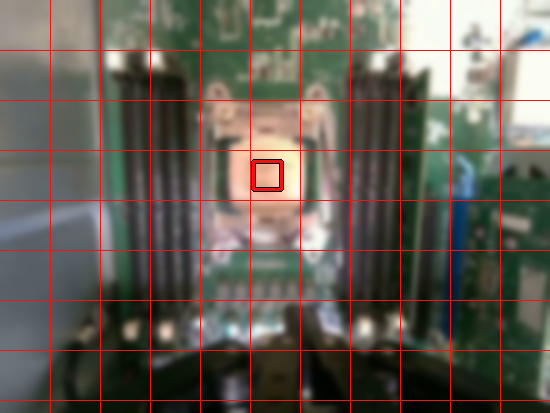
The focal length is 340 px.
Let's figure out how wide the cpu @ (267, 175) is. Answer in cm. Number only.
4.4
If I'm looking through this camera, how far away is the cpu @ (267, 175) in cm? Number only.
19.1
